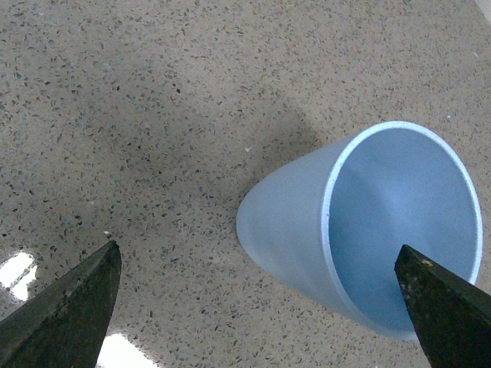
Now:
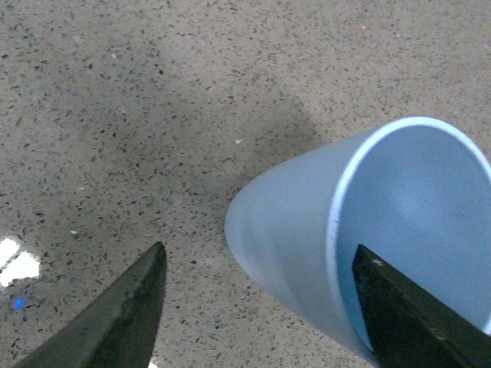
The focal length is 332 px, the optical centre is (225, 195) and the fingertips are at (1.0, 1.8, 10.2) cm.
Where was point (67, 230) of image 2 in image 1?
[101, 231]
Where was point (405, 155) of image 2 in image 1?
[388, 157]
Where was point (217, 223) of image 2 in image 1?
[231, 222]
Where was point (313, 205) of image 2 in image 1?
[307, 203]
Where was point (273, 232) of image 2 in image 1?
[280, 227]
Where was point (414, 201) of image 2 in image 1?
[402, 197]
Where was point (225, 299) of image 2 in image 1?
[239, 291]
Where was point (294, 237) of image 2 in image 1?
[296, 230]
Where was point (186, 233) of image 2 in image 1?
[203, 232]
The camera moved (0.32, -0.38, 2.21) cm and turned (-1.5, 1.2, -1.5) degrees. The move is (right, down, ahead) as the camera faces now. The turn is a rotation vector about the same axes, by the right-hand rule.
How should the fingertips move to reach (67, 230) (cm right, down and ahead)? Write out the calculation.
Match in image 1: (101, 231)
Lens distortion: small
With the camera's turn undone = (101, 231) rotated by (1.5, -1.2, 1.5) degrees = (93, 219)
Disparity in x = 93 - 67 = 26 px
Pixels from centre = 93 - 225 = -132 px
Depth = (focal length * move right - pixels from centre * move ahead) / disparity = (332 * 0.32 - (-132) * 2.21) / 26 = (106.24 - (-291.72)) / 26 = 397.96 / 26 = 15.3 cm
Right of the camera = (x - centre x) * depth / focal length = (67 - 225) * 15.3 / 332 = -7.3 cm
Down from the camera = (y - centre y) * depth / focal length = (230 - 195) * 15.3 / 332 = 1.6 cm
From the fingertips = (right, down, depth) - fingertips = (-7.3, 1.6, 15.3) - (1.0, 1.8, 10.2) = (-8.3, -0.2, 5.1) cm
Between the fingers? no
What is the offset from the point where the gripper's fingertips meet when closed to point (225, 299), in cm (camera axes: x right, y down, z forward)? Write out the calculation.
Match in image 1: (239, 291)
Lens distortion: small
With the camera's turn undone = (239, 291) rotated by (1.5, -1.2, 1.5) degrees = (230, 282)
Disparity in y = 282 - 299 = -17 px
Pixels from centre = 282 - 195 = 87 px
Depth = (focal length * move down - pixels from centre * move ahead) / disparity = (332 * (-0.38) - 87 * 2.21) / (-17) = (-126.16 - 192.27) / (-17) = -318.43 / (-17) = 18.7 cm
Right of the camera = (x - centre x) * depth / focal length = (225 - 225) * 18.7 / 332 = 0.0 cm
Down from the camera = (y - centre y) * depth / focal length = (299 - 195) * 18.7 / 332 = 5.9 cm
From the fingertips = (right, down, depth) - fingertips = (0.0, 5.9, 18.7) - (1.0, 1.8, 10.2) = (-1.0, 4.1, 8.5) cm
Between the fingers? no
